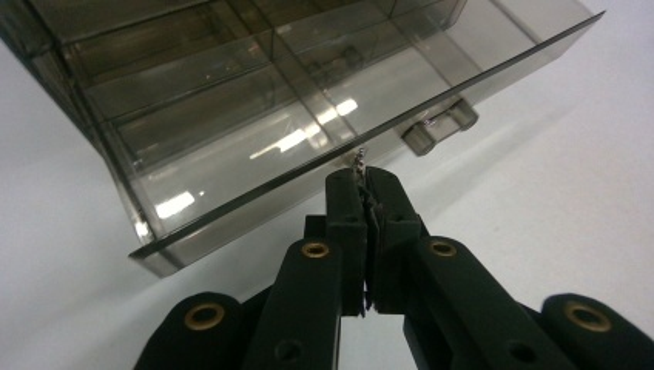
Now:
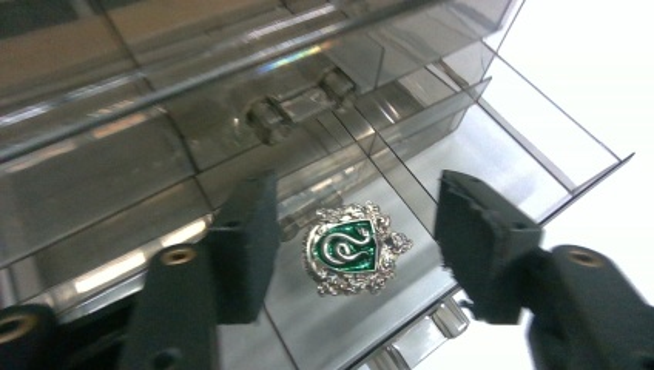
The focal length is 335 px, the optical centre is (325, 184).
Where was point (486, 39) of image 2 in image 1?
out of view
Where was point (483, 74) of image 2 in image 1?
out of view
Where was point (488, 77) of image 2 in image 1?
out of view
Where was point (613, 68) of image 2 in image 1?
out of view
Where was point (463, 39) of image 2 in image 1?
out of view
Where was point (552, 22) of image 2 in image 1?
out of view
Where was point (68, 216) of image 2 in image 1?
on the gripper
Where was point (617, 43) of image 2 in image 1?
out of view
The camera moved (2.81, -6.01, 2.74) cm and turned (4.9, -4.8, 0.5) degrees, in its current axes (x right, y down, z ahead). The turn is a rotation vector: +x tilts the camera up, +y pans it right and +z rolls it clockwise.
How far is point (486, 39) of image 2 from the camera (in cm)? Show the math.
In image 1: out of view, so can't triangulate
Estimated depth ~ 15.2 cm
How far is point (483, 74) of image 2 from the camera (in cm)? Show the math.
In image 1: out of view, so can't triangulate
Estimated depth ~ 16.9 cm
